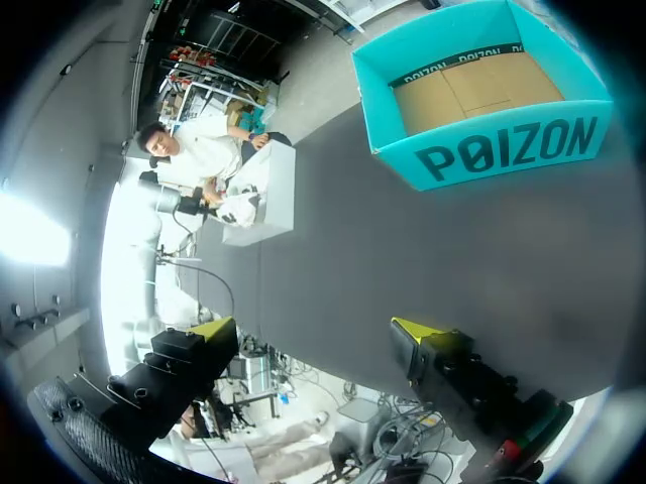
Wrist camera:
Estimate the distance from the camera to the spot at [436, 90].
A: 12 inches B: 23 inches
A
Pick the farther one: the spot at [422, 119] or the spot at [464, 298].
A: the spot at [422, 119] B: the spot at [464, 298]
A
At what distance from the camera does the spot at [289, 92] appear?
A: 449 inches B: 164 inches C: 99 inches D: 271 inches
C
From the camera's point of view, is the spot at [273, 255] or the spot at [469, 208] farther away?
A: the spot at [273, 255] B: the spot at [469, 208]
A
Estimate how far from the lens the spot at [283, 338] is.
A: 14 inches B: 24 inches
B
